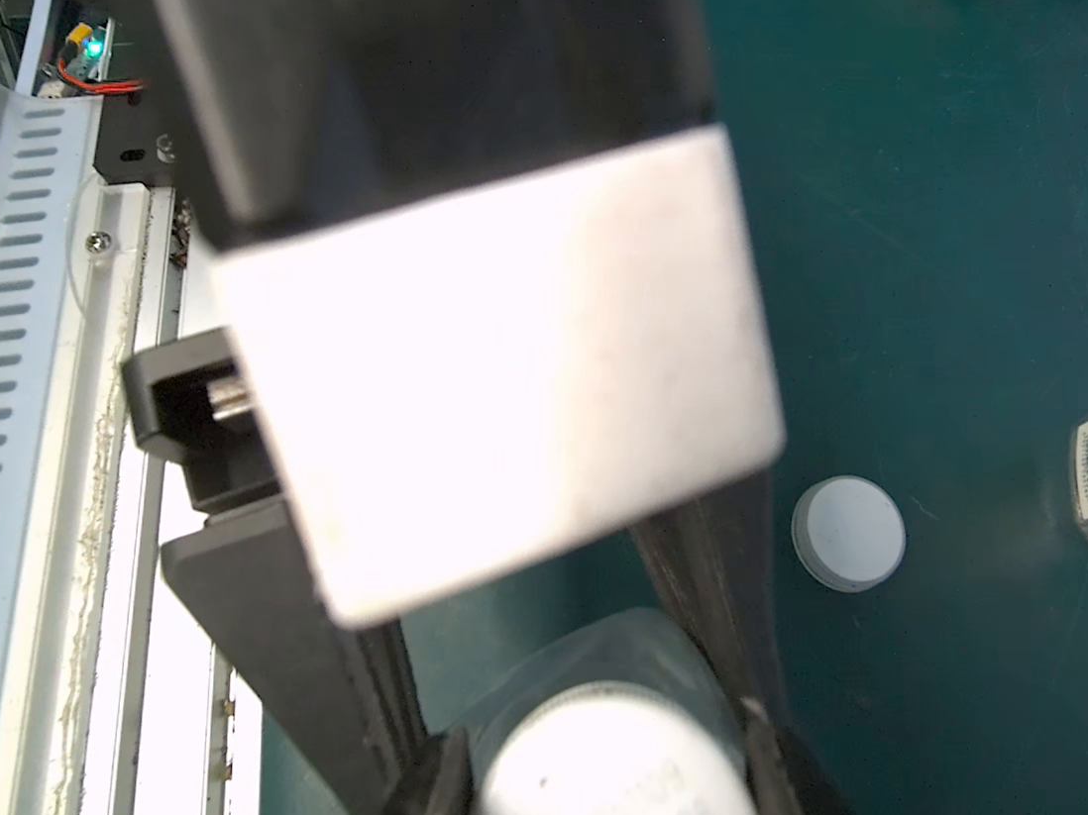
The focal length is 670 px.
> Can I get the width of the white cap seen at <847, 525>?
About 4.3 centimetres.
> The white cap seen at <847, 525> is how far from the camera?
About 25.8 centimetres.
